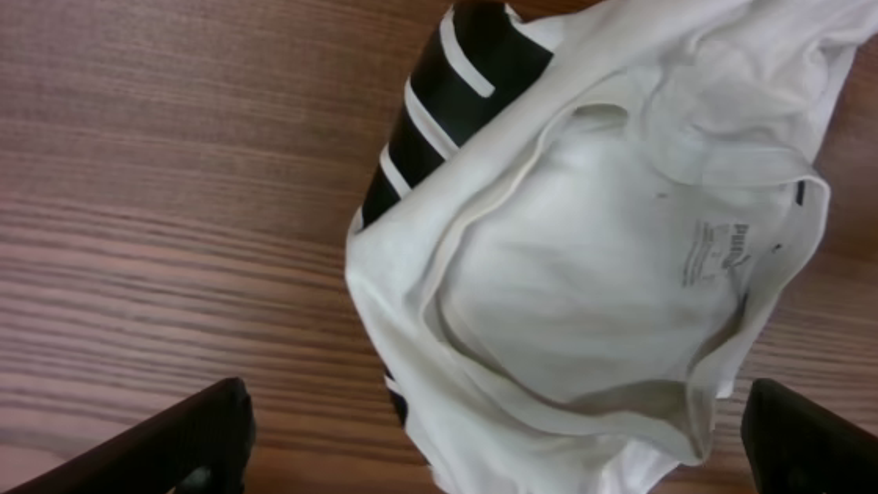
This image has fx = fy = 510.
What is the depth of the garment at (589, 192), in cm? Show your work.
Physical size ≈ 16.8 cm
Opposite edges: (400, 118), (796, 273)
Size in pixels = √((796 - 400)² + (273 - 118)²) = 425 px
Depth = focal length · physical size / size in pixels = 510 · 16.8 / 425 = 20.2 cm
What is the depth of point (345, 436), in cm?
26.8
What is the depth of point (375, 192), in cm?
20.9
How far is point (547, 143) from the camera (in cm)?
17.8
